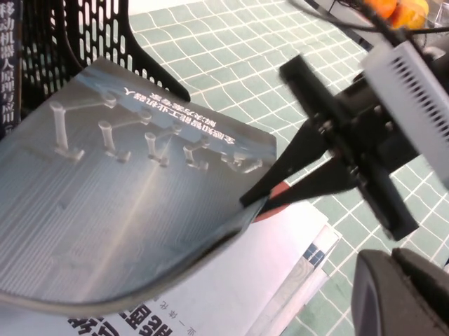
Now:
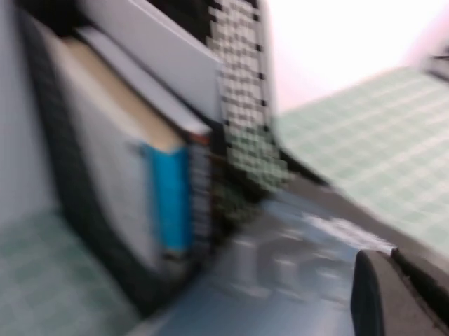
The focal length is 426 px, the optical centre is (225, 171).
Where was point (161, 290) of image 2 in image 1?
out of view
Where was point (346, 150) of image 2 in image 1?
[207, 58]
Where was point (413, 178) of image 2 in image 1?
[266, 94]
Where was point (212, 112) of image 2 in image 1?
out of view
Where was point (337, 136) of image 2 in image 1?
[200, 42]
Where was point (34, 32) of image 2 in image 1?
out of view
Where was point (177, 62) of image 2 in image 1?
out of view
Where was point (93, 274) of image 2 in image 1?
out of view
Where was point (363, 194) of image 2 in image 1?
[217, 104]
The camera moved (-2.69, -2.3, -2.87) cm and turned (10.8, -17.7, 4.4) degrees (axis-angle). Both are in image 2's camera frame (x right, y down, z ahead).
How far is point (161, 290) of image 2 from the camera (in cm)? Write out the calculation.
Same point in image 1: out of view, so can't triangulate
Depth by eye ≈ 40.8 cm
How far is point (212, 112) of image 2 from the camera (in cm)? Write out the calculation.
Same point in image 1: out of view, so can't triangulate
Depth by eye ≈ 28.9 cm
